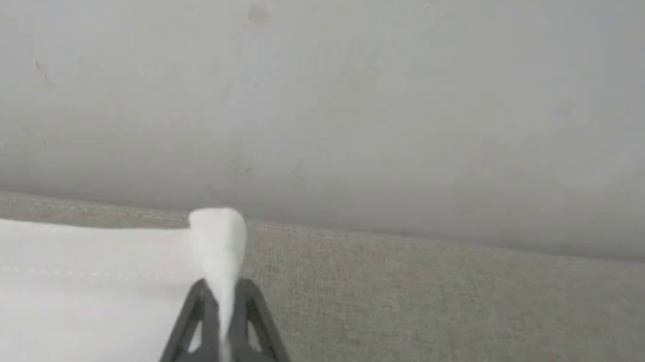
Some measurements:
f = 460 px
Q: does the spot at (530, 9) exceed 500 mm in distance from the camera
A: No
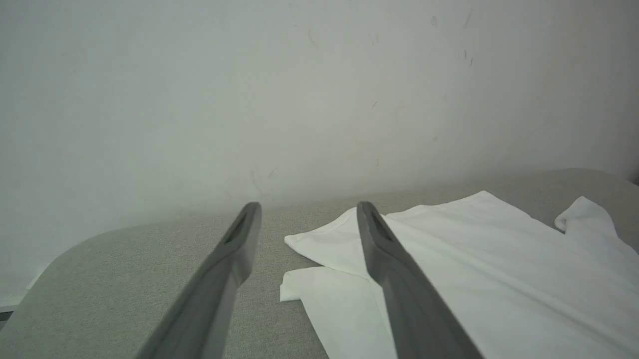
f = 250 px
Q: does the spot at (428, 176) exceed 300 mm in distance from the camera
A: Yes
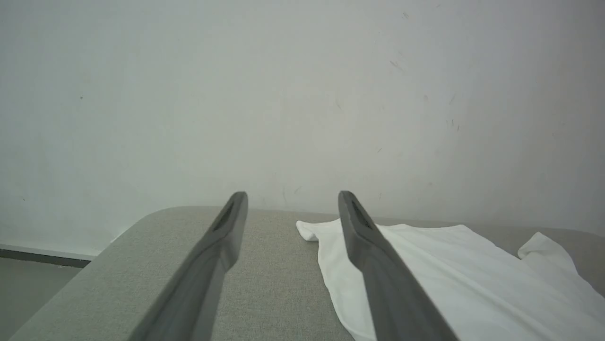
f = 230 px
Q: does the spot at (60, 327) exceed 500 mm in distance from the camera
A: No
